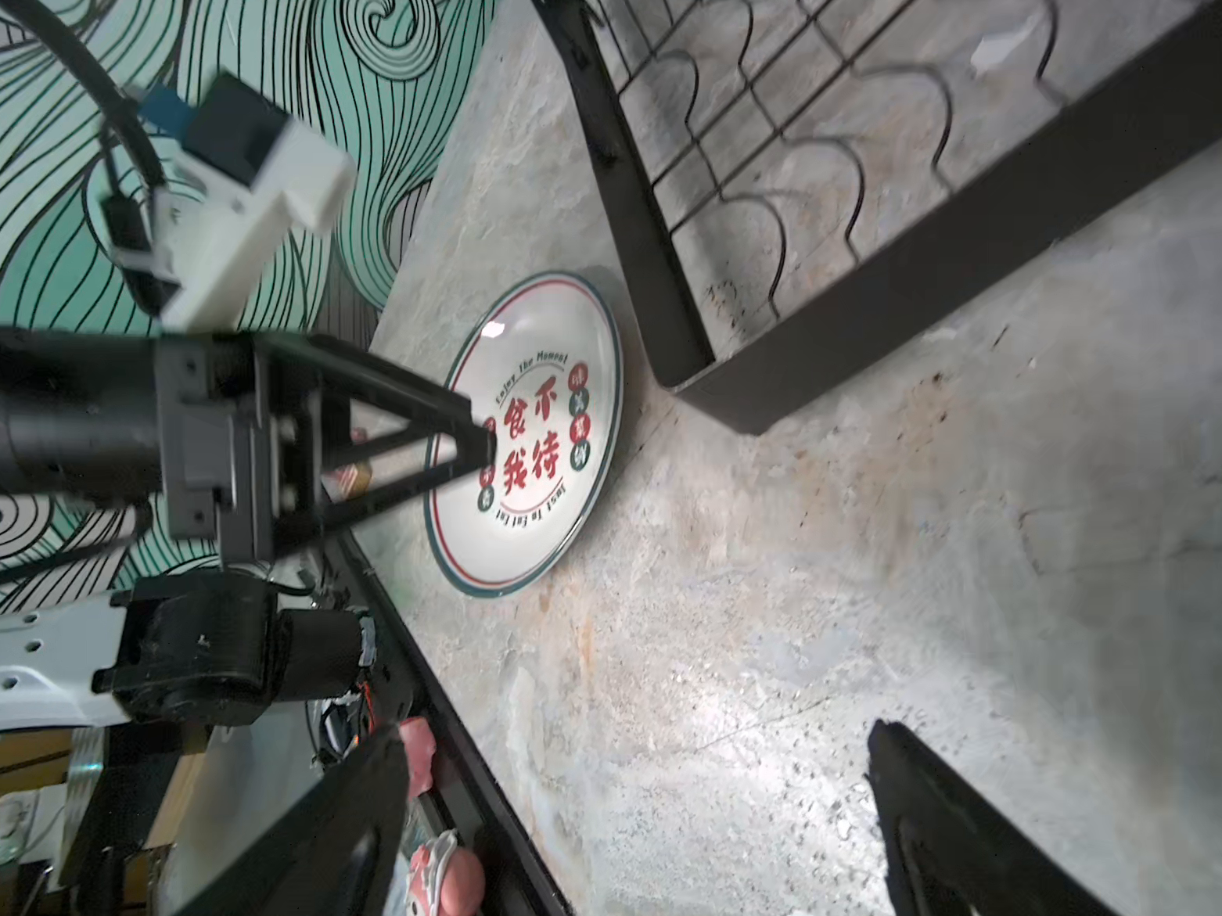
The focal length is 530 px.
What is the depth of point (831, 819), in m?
0.185
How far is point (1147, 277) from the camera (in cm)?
16.1
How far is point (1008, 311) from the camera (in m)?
0.184
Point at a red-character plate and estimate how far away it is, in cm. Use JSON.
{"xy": [537, 371], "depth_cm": 36.8}
